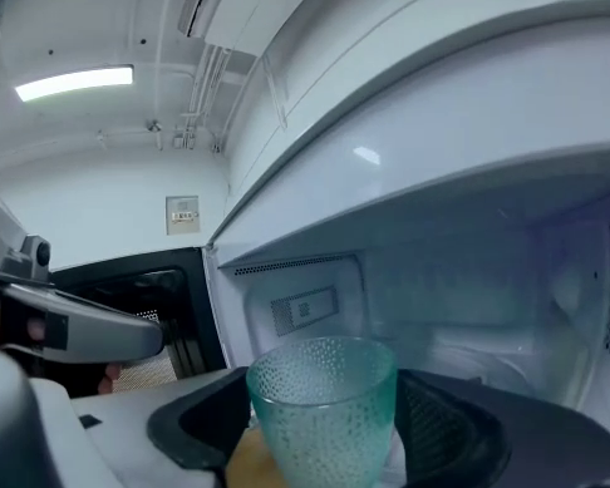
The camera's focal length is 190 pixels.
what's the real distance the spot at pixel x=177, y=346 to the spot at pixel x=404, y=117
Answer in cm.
25.8 centimeters.
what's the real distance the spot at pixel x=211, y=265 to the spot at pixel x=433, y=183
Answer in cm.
21.1 centimeters.
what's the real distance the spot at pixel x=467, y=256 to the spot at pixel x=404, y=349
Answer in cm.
17.0 centimeters.
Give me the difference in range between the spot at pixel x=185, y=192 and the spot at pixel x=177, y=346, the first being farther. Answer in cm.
222.8 centimeters.
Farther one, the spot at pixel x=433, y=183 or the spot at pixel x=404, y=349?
The spot at pixel x=404, y=349.
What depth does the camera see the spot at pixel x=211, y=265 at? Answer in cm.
19.8 centimeters.
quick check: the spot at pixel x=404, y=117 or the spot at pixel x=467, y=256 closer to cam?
The spot at pixel x=404, y=117.
